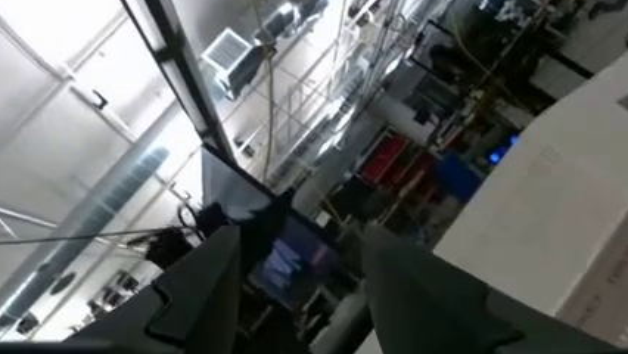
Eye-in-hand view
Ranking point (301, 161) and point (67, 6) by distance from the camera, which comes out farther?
point (301, 161)

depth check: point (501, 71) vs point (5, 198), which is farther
point (501, 71)

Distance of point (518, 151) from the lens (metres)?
0.53

